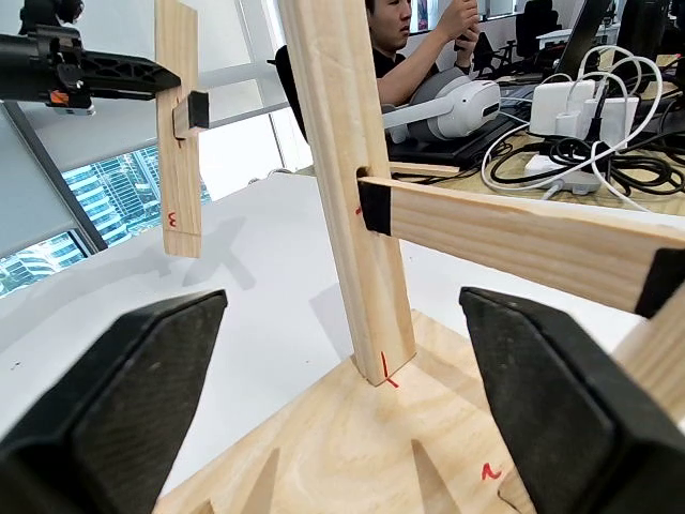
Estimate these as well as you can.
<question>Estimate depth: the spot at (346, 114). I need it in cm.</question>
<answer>14.7 centimetres</answer>
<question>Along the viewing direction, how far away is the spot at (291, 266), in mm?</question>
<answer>373 millimetres</answer>
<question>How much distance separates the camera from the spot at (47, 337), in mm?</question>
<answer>341 millimetres</answer>
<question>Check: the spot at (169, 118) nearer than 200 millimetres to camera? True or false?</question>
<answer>false</answer>
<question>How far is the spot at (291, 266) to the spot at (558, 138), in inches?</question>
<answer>16.1 inches</answer>
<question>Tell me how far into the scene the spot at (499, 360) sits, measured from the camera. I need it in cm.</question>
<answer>7.9 centimetres</answer>
